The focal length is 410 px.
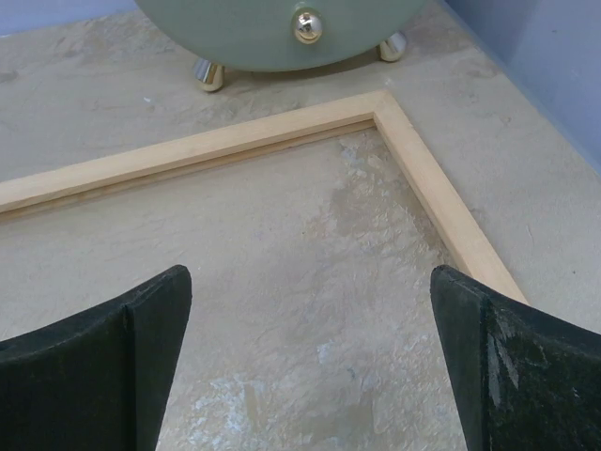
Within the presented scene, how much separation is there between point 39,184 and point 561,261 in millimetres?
328

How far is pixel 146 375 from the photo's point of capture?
0.363 feet

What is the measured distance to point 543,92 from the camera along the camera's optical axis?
0.335 meters

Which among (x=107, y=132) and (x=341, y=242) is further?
(x=107, y=132)

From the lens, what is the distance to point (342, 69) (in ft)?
1.122

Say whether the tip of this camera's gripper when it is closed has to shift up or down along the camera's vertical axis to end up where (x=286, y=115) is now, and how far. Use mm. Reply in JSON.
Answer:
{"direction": "up", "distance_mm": 95}

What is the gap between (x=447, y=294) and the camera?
0.430ft

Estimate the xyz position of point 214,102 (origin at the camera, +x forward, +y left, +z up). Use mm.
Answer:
(327, 68, 97)

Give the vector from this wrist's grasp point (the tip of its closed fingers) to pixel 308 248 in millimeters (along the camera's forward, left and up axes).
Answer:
(99, -1, 4)

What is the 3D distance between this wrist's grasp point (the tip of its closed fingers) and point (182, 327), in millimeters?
48

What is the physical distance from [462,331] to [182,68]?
12.79 inches

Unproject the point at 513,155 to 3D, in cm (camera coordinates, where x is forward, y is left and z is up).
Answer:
(28.1, -15.0, 4.9)

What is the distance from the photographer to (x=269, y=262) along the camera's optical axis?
0.245 metres

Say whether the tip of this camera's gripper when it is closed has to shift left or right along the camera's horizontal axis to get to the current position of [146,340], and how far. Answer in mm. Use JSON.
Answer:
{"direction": "left", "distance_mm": 45}

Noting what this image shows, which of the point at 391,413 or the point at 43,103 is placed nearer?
the point at 391,413

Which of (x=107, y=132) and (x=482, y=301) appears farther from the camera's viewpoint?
(x=107, y=132)

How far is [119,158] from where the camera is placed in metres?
0.275

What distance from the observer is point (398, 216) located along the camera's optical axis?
0.842ft

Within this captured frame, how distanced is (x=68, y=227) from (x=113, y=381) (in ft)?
0.679

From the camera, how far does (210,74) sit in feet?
1.052

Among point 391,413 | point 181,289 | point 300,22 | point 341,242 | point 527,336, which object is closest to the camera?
point 527,336

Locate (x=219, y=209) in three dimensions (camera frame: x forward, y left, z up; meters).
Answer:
(0.268, 0.053, 0.011)

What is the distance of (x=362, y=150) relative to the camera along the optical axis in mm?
287

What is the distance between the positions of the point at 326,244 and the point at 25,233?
0.193 meters

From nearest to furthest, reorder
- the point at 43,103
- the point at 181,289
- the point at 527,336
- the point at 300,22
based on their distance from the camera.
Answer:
the point at 527,336, the point at 181,289, the point at 300,22, the point at 43,103

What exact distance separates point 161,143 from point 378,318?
0.201 m

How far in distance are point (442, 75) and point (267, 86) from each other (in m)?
0.144
